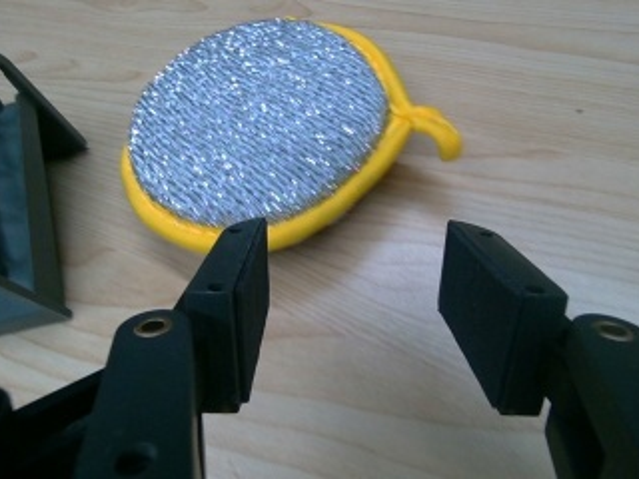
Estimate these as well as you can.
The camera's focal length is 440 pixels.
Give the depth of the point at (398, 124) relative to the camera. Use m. 0.159 m
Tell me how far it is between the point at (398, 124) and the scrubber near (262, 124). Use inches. 2.0 in
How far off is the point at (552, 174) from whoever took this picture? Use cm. 16.5 cm
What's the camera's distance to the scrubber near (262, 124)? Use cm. 16.0 cm
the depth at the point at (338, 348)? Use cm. 15.2 cm
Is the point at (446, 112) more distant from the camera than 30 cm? no
